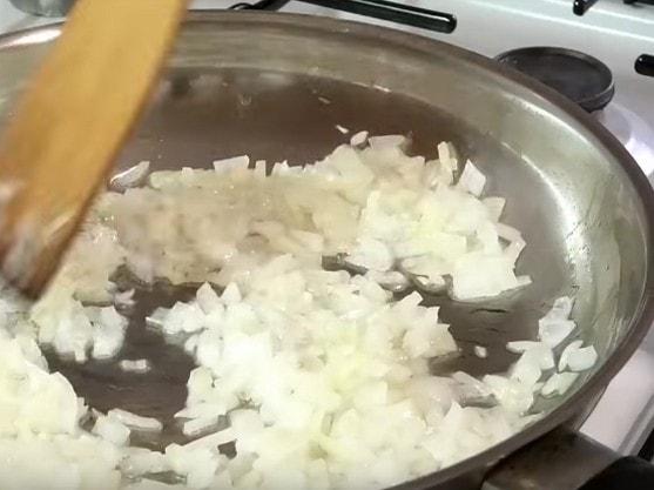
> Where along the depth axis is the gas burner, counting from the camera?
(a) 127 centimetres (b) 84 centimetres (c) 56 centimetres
(b)
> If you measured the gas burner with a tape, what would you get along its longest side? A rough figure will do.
6 centimetres
